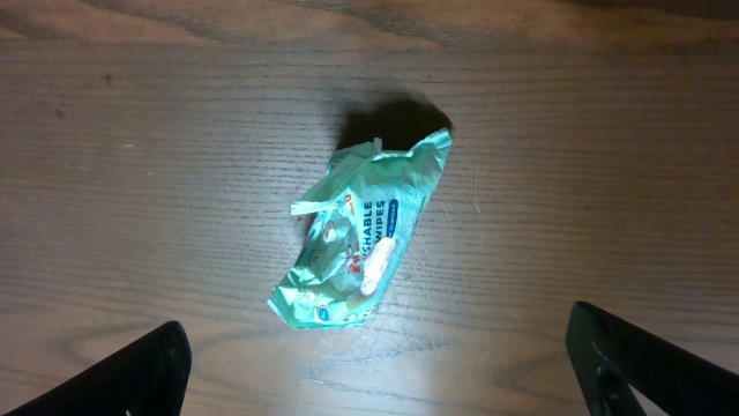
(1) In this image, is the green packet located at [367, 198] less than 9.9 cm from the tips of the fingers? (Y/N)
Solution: Y
